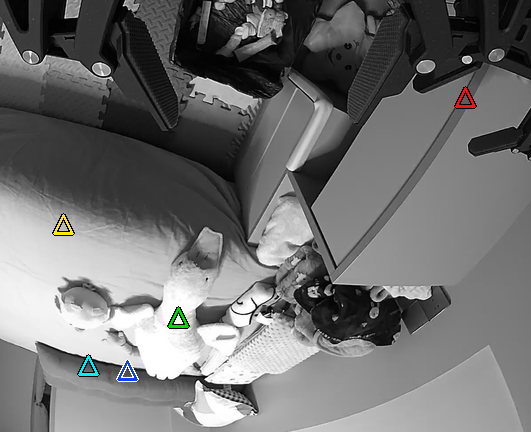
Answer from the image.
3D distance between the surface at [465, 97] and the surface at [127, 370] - 1.927 metres
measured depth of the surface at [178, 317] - 0.798 metres
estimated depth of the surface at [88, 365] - 1.230 metres
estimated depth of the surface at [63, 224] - 0.608 metres
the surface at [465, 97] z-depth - 0.246 metres
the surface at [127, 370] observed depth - 1.345 metres
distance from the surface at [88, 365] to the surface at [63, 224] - 1.220 metres
